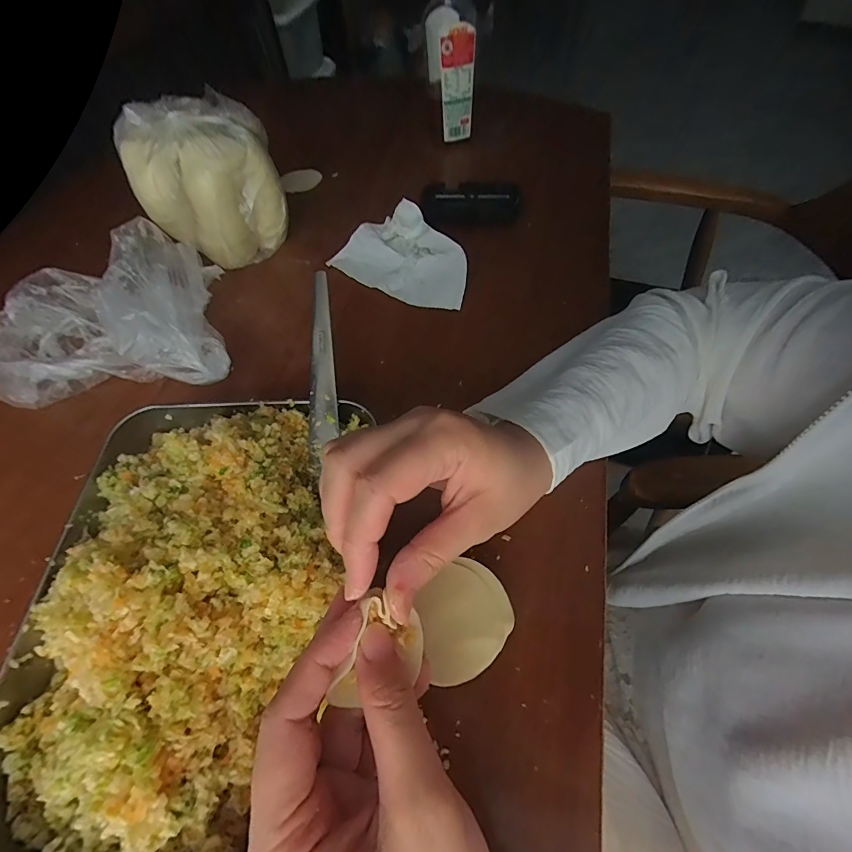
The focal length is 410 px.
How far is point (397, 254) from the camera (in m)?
0.402
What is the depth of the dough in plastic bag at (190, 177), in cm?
43.2
